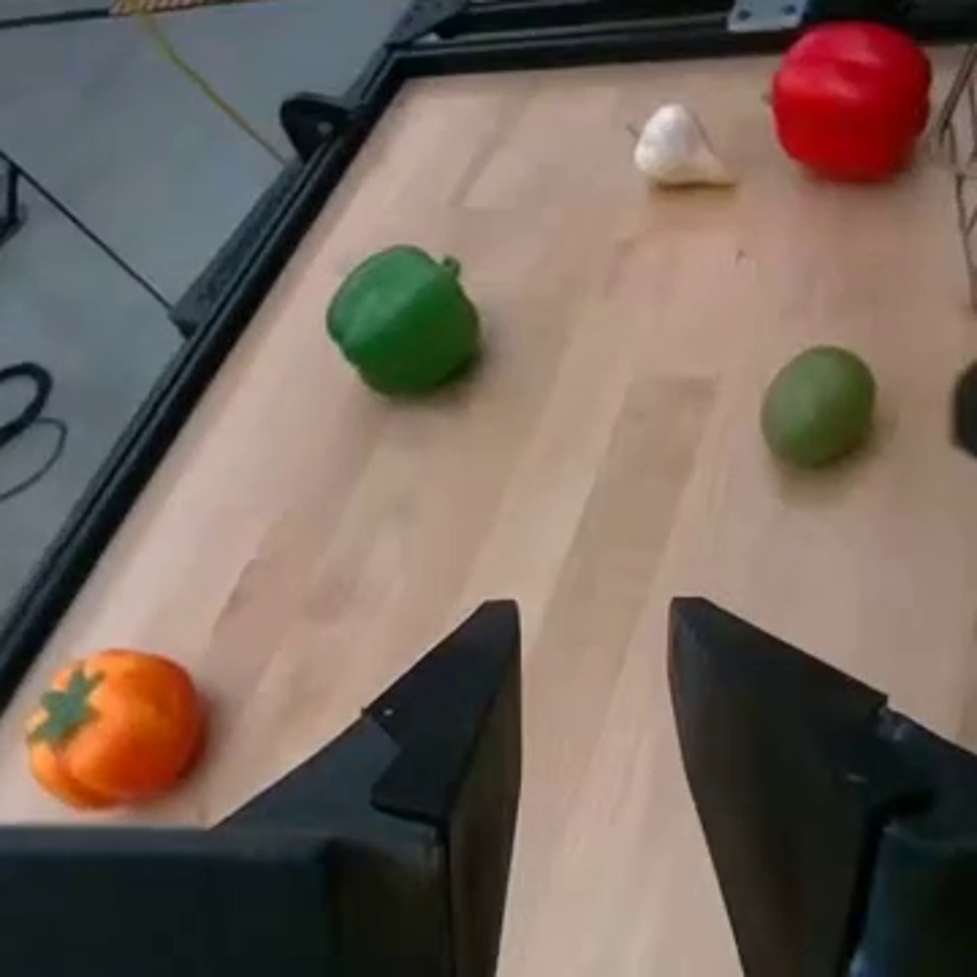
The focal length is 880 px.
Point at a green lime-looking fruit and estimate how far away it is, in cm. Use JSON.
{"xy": [815, 416], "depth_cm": 40.8}
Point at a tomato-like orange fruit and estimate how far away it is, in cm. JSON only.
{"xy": [115, 723], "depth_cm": 41.5}
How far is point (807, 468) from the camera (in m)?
0.434
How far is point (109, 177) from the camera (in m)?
2.643
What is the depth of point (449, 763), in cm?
6.6
